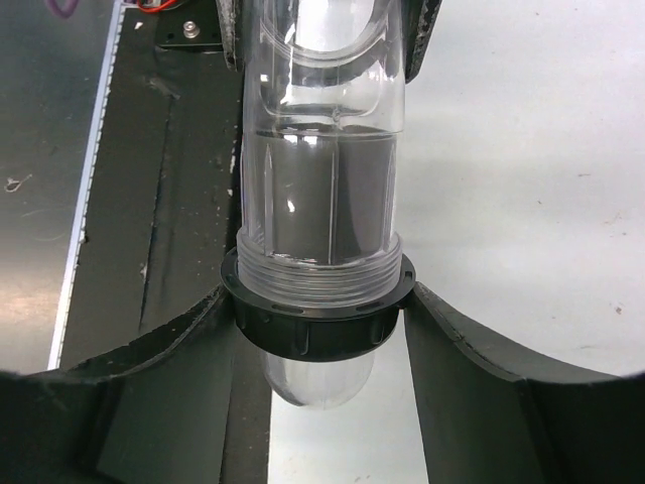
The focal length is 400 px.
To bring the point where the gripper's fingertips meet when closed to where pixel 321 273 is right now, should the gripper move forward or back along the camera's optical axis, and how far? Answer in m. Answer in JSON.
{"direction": "back", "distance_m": 0.030}

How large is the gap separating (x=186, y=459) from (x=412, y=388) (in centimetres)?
21.3

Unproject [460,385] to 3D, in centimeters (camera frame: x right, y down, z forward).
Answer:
(2.9, 3.1, 8.6)

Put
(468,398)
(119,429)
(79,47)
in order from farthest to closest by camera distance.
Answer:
(79,47) > (468,398) > (119,429)

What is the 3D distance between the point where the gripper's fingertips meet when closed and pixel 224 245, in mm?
176

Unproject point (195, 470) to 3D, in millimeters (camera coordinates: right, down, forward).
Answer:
(-31, 54, 93)

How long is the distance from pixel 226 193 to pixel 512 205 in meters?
0.224

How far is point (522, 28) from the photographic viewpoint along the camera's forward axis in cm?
33.8

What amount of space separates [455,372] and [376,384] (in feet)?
0.650

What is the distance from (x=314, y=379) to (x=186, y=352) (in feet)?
0.215

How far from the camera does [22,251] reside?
314 mm

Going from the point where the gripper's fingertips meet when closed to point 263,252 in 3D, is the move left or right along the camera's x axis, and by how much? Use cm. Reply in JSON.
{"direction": "left", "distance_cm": 1.9}

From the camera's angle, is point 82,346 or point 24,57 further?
point 24,57

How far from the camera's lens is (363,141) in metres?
0.113

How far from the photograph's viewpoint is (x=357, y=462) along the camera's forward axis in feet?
0.867

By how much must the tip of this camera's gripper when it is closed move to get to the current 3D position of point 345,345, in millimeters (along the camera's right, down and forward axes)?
(7, 15, -25)

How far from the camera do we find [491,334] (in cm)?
9.4

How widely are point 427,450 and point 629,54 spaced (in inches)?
14.83

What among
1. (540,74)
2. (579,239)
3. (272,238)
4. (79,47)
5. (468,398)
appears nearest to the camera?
(468,398)

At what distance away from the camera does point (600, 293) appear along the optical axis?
0.921 feet

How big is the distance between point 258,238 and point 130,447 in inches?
2.80

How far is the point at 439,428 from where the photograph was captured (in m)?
0.102

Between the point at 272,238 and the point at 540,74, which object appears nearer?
the point at 272,238

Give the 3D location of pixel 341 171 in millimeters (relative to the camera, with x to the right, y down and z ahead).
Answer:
(4, -21, 113)

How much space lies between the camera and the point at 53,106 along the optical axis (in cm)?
34.6

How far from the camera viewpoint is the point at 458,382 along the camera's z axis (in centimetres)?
8.8

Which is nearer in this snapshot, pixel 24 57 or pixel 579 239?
pixel 579 239
